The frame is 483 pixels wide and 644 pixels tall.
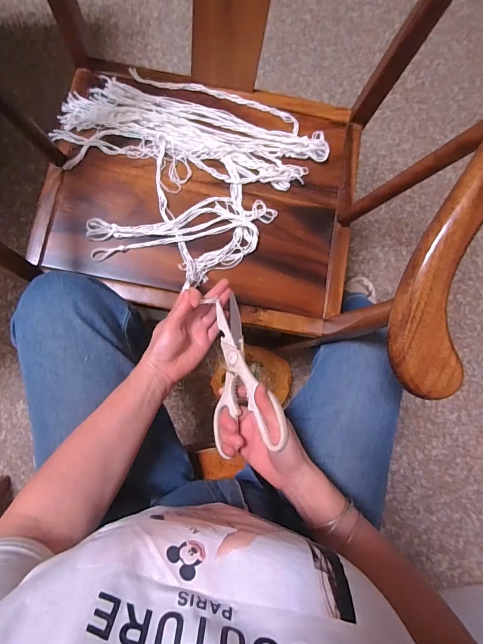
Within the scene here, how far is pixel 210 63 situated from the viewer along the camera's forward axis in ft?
1.975

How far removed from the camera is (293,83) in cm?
117.7

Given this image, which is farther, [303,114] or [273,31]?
[273,31]

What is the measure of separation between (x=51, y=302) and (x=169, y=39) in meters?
1.150

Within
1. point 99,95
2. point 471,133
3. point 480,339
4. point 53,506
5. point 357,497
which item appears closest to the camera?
point 53,506

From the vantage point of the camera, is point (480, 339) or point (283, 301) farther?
point (480, 339)

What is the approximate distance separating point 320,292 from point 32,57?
1.239m

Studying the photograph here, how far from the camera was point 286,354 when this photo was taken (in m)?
1.047

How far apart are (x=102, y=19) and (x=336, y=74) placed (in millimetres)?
795

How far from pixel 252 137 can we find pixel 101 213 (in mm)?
293

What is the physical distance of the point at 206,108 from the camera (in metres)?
0.628

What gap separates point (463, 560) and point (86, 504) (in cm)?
108.3

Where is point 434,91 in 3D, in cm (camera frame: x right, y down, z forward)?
(61.7, -74.6, 119.9)

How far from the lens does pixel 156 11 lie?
115.1 cm

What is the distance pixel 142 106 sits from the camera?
59.9 centimetres

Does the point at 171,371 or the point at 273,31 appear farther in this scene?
the point at 273,31

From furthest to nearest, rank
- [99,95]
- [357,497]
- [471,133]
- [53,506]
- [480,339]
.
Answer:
1. [480,339]
2. [99,95]
3. [357,497]
4. [471,133]
5. [53,506]

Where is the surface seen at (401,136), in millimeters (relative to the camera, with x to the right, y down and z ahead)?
(502, -589, 1171)

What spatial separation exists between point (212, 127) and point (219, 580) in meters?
0.636

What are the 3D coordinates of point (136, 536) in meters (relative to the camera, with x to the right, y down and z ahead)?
(-0.069, 0.139, 0.236)

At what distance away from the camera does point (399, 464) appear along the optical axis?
1.028 meters

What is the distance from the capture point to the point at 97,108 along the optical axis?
0.599 m

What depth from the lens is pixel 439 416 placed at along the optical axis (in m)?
1.061
